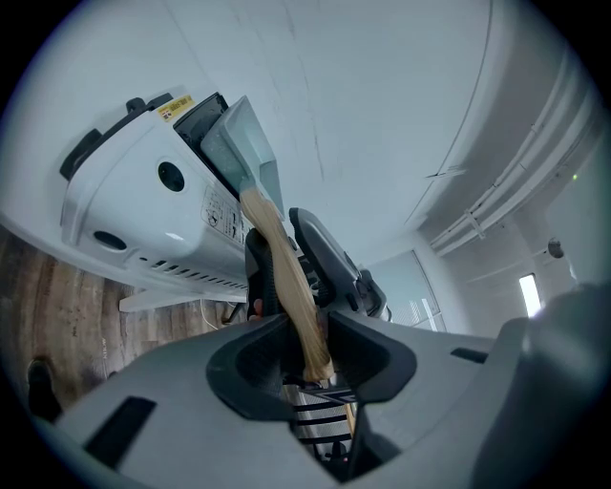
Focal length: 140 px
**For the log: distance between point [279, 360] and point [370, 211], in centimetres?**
138.6

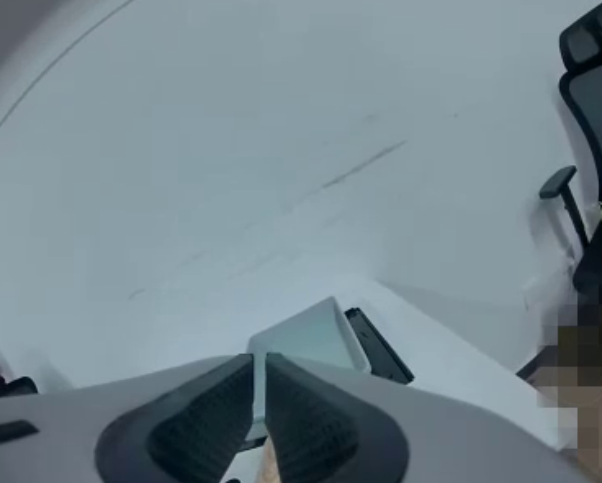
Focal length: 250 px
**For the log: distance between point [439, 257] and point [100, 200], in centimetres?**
111.9

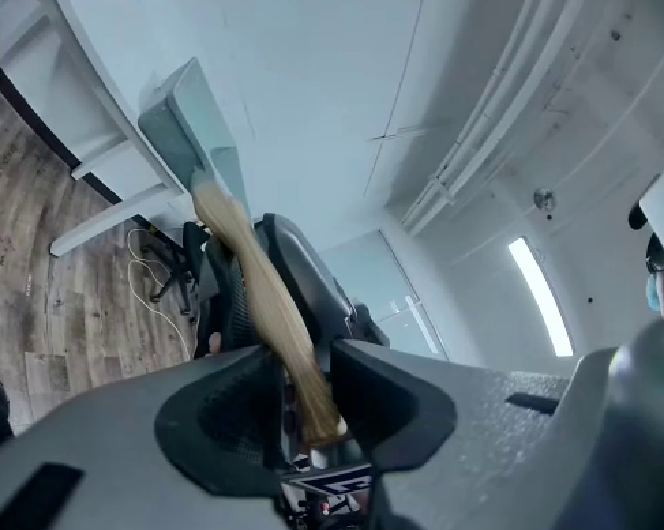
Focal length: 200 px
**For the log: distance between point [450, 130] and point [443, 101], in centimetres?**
54.2

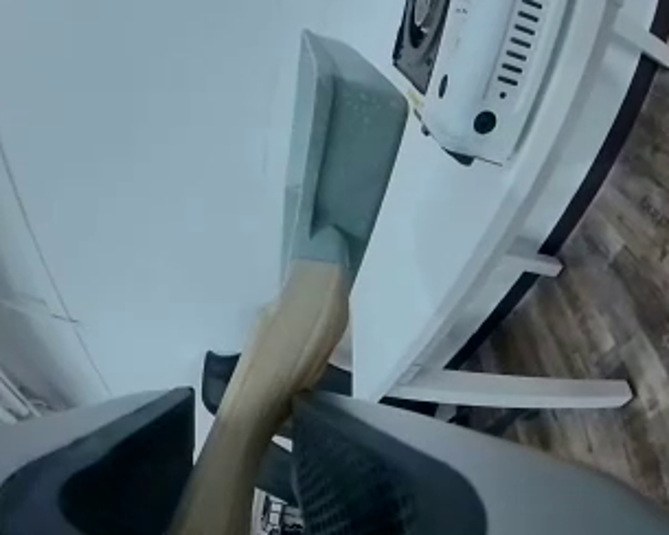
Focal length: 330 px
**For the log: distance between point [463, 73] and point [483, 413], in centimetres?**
140.5

